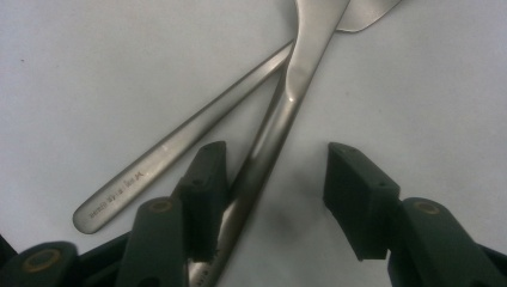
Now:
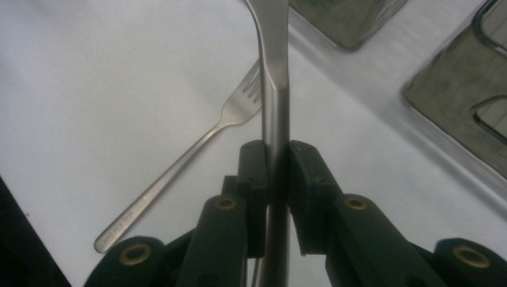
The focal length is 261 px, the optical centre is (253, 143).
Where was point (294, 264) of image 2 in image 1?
hidden
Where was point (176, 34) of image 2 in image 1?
out of view
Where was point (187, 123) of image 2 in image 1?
[250, 15]
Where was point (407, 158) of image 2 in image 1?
out of view
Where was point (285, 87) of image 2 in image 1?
moved
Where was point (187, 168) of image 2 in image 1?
[246, 102]
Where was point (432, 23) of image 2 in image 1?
out of view
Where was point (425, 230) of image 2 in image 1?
out of view
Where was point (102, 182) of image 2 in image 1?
[81, 111]
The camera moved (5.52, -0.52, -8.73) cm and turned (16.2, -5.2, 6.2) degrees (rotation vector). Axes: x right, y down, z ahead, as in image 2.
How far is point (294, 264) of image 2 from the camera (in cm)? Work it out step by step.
Match in image 1: hidden, so can't triangulate
Depth by eye ≈ 17.2 cm
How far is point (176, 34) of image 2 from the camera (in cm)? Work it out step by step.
Match in image 1: out of view, so can't triangulate
Depth by eye ≈ 21.4 cm
